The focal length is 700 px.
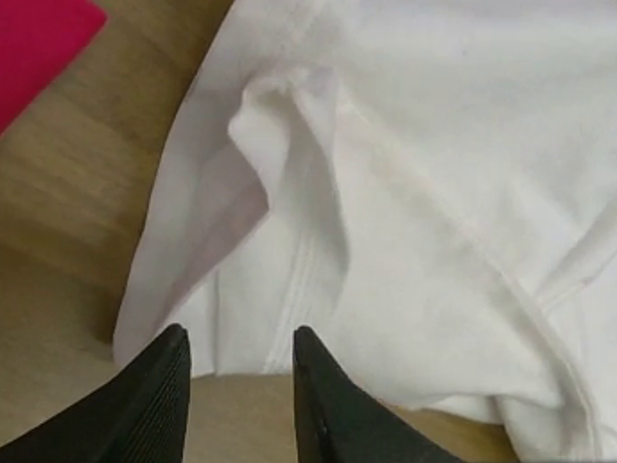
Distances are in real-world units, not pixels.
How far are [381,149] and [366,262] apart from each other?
3.8cm

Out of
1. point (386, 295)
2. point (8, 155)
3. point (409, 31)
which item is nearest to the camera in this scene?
point (8, 155)

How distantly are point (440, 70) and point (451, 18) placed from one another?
1.6 cm

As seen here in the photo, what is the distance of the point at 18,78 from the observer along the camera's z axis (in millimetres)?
167

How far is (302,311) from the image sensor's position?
0.22m

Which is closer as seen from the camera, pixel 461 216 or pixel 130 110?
pixel 130 110

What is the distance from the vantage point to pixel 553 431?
28.3 centimetres

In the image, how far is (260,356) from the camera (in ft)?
0.71

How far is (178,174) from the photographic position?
20.6 centimetres

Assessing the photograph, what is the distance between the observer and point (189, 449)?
0.22 m

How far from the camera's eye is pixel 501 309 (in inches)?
9.95

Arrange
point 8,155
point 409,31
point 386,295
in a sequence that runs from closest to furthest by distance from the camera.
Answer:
point 8,155, point 409,31, point 386,295

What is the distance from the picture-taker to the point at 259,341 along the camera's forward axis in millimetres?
217

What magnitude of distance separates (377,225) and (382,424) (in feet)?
0.49

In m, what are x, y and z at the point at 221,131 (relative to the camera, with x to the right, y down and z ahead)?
(-0.025, -0.029, 0.204)

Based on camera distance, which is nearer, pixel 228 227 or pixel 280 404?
pixel 228 227

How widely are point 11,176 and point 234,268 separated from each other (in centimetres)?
6.8

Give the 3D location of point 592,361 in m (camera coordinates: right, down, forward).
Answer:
(0.126, 0.058, 0.316)

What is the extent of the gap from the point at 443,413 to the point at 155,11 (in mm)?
183

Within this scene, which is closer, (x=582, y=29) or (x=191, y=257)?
(x=191, y=257)

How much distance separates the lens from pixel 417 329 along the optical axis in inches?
9.48

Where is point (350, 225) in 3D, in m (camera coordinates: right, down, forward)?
(0.014, -0.002, 0.233)

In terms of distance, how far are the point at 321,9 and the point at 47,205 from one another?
0.305 ft
